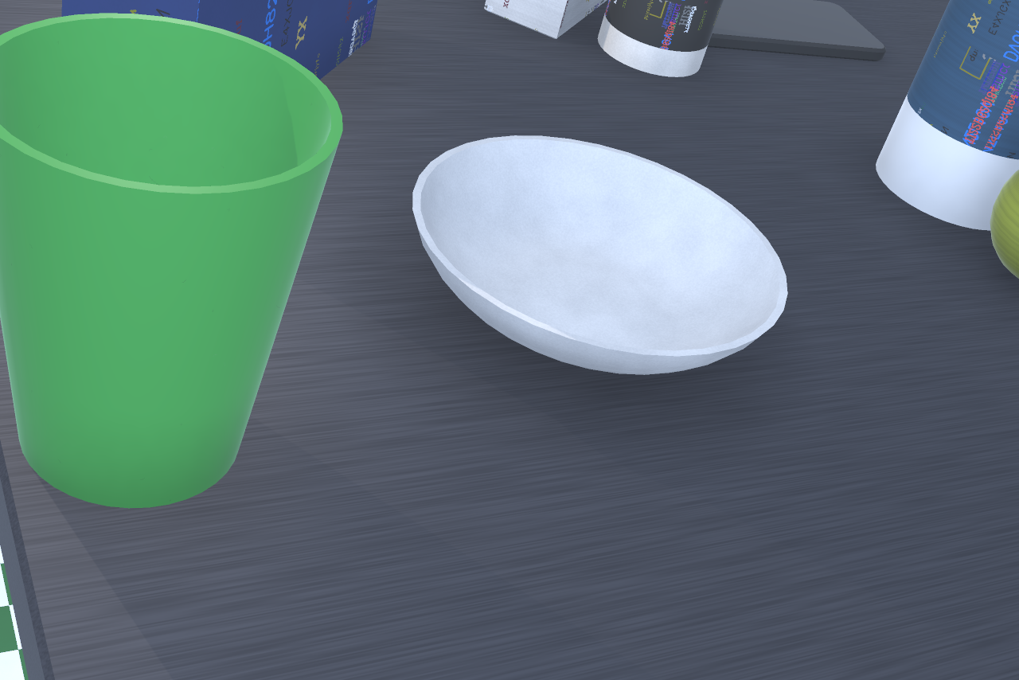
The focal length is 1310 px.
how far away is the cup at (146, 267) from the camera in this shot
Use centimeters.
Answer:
30.9 centimetres
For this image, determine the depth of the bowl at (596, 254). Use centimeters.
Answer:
53.2 centimetres
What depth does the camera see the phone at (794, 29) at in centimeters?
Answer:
78.3 centimetres
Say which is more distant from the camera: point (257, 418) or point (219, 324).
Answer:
point (257, 418)
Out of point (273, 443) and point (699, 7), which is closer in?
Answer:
point (273, 443)
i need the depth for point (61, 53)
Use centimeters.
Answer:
35.2 centimetres
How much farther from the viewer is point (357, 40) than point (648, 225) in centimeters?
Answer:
9.3 centimetres
